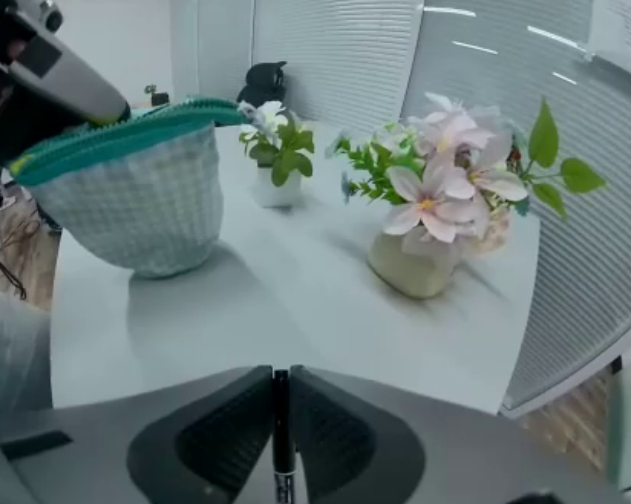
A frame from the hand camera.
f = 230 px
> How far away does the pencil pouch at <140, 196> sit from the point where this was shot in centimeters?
12.3
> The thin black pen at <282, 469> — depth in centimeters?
9.6
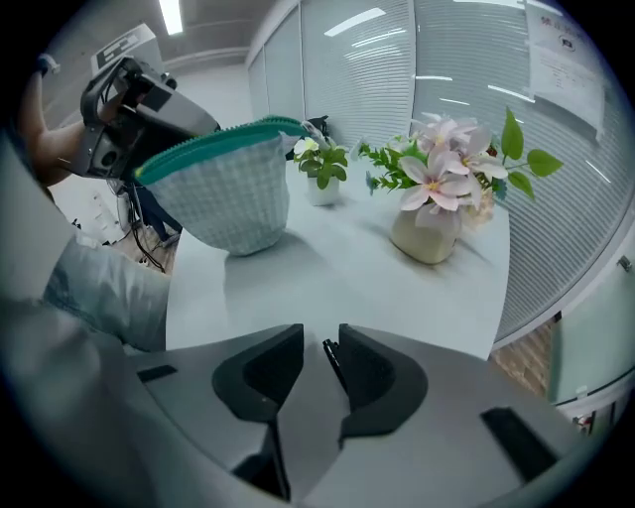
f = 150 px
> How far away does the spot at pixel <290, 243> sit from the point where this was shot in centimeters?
23.5
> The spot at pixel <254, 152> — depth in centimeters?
10.0
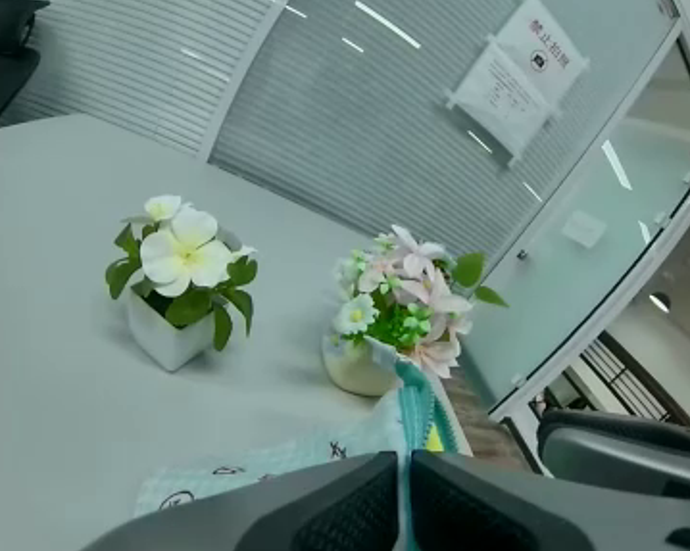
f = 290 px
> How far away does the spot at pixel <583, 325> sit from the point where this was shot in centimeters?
137.3
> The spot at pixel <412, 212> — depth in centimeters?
96.3
